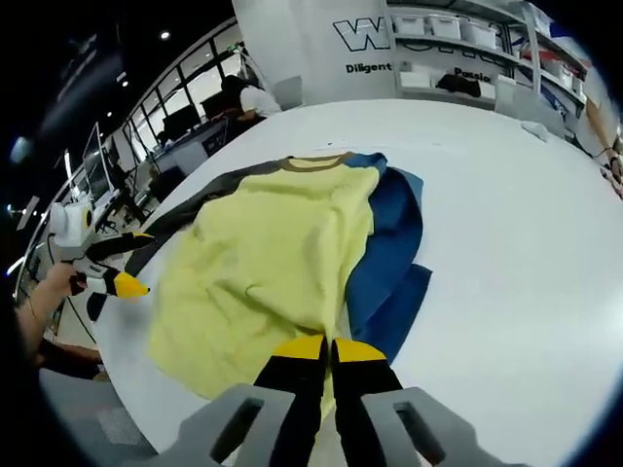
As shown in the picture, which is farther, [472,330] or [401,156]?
[401,156]

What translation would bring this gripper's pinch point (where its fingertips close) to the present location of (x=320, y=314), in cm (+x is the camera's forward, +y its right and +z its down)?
(0.1, -1.2, -0.8)

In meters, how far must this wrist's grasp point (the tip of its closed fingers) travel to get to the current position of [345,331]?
0.016

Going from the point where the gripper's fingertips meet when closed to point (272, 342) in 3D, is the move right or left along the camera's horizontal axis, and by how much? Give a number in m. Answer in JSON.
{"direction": "left", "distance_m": 0.050}

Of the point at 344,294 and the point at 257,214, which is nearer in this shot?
the point at 344,294

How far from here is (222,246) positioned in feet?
0.732

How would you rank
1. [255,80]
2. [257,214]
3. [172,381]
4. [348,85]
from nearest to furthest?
[172,381]
[257,214]
[255,80]
[348,85]

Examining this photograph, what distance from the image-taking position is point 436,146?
32.9 cm

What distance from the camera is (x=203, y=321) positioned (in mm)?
164

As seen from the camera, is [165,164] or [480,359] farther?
[165,164]

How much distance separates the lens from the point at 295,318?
13.7 centimetres

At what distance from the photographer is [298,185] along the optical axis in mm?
282

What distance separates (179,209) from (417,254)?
1.379ft

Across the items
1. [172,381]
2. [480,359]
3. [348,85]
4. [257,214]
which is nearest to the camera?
[480,359]

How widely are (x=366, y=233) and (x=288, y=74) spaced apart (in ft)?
8.198

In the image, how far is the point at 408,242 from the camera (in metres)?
0.179

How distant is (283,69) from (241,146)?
197.5 cm

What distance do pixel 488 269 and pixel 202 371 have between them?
0.280 m

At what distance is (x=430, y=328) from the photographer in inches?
5.29

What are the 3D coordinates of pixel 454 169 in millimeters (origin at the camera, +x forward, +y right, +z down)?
(266, 213, -117)

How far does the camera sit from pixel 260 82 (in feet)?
5.536

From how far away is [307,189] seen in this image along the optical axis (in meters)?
0.271

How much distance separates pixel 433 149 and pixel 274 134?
1.589 ft

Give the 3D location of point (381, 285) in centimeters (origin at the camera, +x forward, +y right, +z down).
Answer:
(15.2, 4.6, 3.4)

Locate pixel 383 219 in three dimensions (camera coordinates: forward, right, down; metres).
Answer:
(0.200, 0.062, -0.023)

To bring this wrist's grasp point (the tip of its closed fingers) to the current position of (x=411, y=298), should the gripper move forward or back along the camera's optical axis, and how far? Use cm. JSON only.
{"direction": "forward", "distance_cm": 2.1}

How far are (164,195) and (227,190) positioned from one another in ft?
8.055
